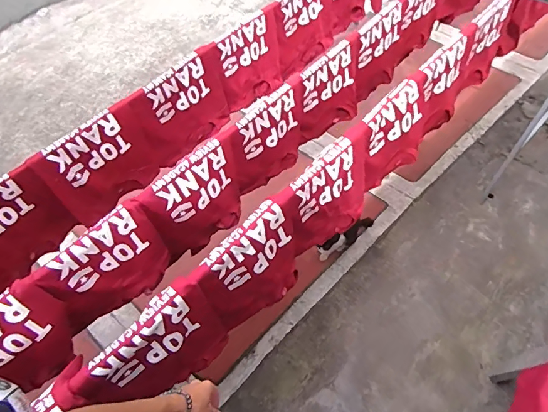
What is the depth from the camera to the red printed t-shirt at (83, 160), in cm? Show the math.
Opposite edges: (55, 195), (130, 140)
Actual size parallel to the image plane ≈ 32.4 cm
Apparent size = sqrt((130 - 55)^2 + (195 - 140)^2) = 93 px
Focal length ≈ 390 px
Distance from the camera = focal length * actual size / apparent size = 390 * 32.4 / 93 = 135.9 cm
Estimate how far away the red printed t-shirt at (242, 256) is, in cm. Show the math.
Opposite edges: (209, 301), (292, 222)
Actual size parallel to the image plane ≈ 32.1 cm
Apparent size = sqrt((292 - 209)^2 + (301 - 222)^2) = 115 px
Distance from the camera = focal length * actual size / apparent size = 390 * 32.1 / 115 = 108.9 cm
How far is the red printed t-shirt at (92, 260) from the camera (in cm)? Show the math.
Opposite edges: (45, 291), (144, 212)
Actual size parallel to the image plane ≈ 36.1 cm
Apparent size = sqrt((144 - 45)^2 + (291 - 212)^2) = 127 px
Distance from the camera = focal length * actual size / apparent size = 390 * 36.1 / 127 = 110.9 cm
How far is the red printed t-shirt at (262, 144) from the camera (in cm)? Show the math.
Opposite edges: (296, 78), (240, 195)
Actual size parallel to the image plane ≈ 44.6 cm
Apparent size = sqrt((296 - 240)^2 + (195 - 78)^2) = 130 px
Distance from the camera = focal length * actual size / apparent size = 390 * 44.6 / 130 = 133.8 cm
